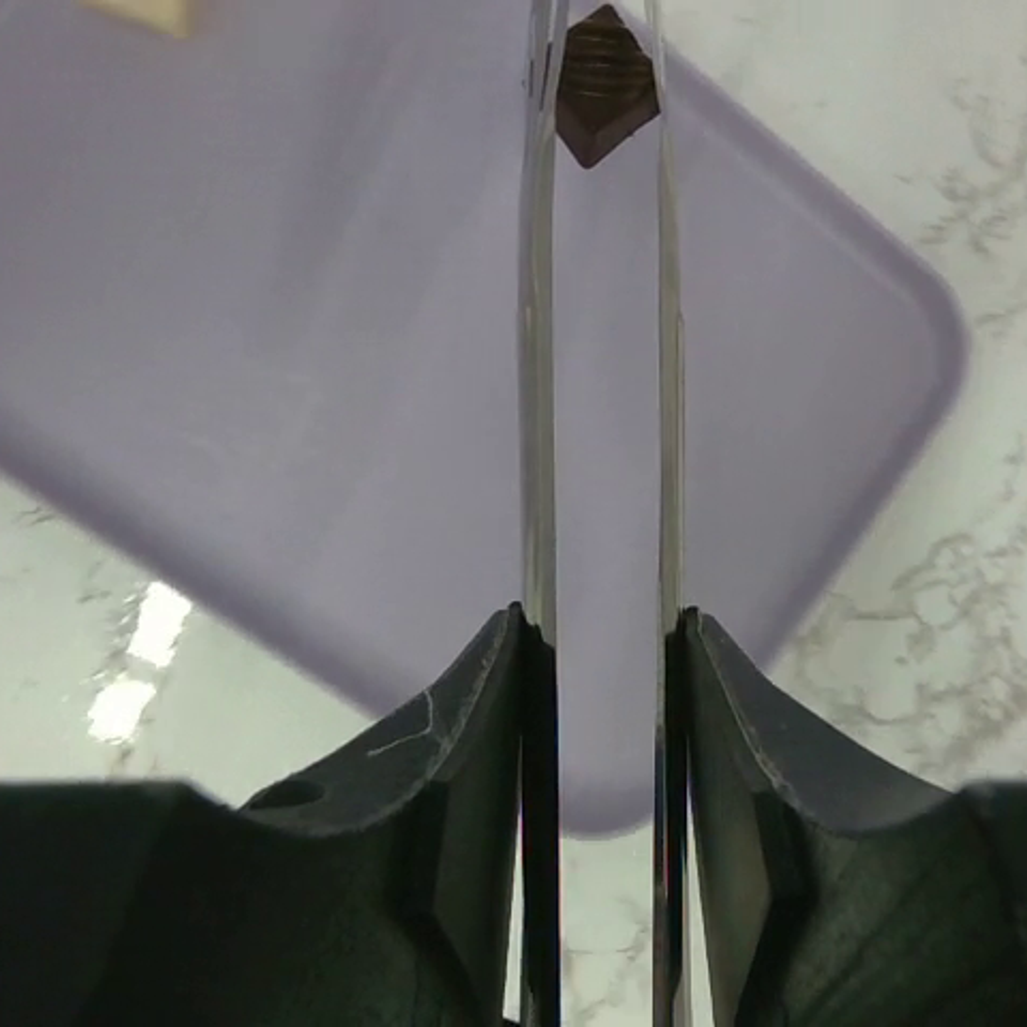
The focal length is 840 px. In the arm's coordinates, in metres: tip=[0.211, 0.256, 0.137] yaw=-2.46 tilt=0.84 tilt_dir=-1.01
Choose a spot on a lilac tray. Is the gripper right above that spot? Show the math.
Lilac tray: at (225, 251)
Spot straight below the gripper: (557, 569)
Error right in the image ≈ -0.099 m
Error up in the image ≈ 0.098 m
Image right, in the arm's axes = (cos(yaw), sin(yaw)) = (cos(-2.46), sin(-2.46)) = (-0.777, -0.630)
Image up, in the arm's axes = (-sin(yaw), cos(yaw)) = (0.630, -0.777)
Move = error right × image right + error up × image up = -0.099 × (-0.777, -0.630) + 0.098 × (0.630, -0.777) = (0.139, -0.014) m
New position = tip + move = (0.211, 0.256) + (0.139, -0.014) = (0.350, 0.242) m
Distance to move = √(0.139² + (-0.014)²) = 0.140 m
Lined up (within 0.02 m)? 0.140 ≥ 0.02, so no
